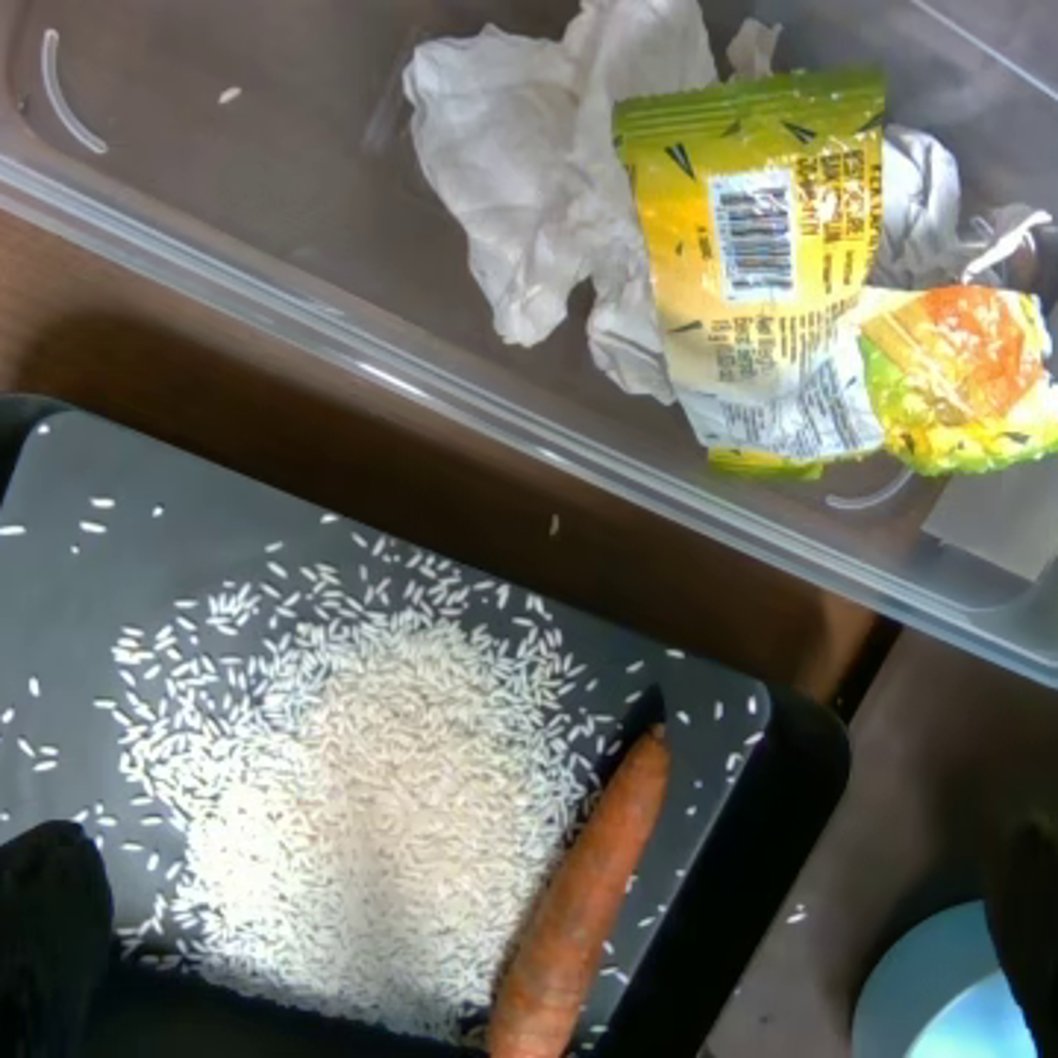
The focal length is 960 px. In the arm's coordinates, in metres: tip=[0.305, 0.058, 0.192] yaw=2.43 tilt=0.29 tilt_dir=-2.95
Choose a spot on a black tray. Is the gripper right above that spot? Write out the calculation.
Black tray: pixel (24, 454)
Where the gripper would land: (414, 492)
Error right in the picture ~ -0.109 m
Error up in the picture ~ 0.014 m
Picture right, in the arm's axes = (cos(yaw), sin(yaw)) = (cos(2.43), sin(2.43)) = (-0.757, 0.653)
Picture up, in the arm's axes = (-sin(yaw), cos(yaw)) = (-0.653, -0.757)
Move = error right * picture right + error up * picture up = -0.109 * (-0.757, 0.653) + 0.014 * (-0.653, -0.757) = (0.073, -0.082) m
Target = tip + move = (0.305, 0.058) + (0.073, -0.082) = (0.378, -0.024) m
Length of the move = sqrt(0.073**2 + (-0.082)**2) = 0.110 m
Lined up (within 0.02 m)? 0.110 >= 0.02, so no
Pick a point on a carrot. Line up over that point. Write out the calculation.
Carrot: pixel (562, 944)
Where the gripper would land: (414, 492)
Error right in the picture ~ 0.044 m
Error up in the picture ~ -0.149 m
Picture right, in the arm's axes = (cos(yaw), sin(yaw)) = (cos(2.43), sin(2.43)) = (-0.757, 0.653)
Picture up, in the arm's axes = (-sin(yaw), cos(yaw)) = (-0.653, -0.757)
Move = error right * picture right + error up * picture up = 0.044 * (-0.757, 0.653) + (-0.149) * (-0.653, -0.757) = (0.064, 0.142) m
Target = tip + move = (0.305, 0.058) + (0.064, 0.142) = (0.369, 0.200) m
Length of the move = sqrt(0.064**2 + 0.142**2) = 0.156 m
Lined up before the move (within 0.02 m)? 0.156 >= 0.02, so no
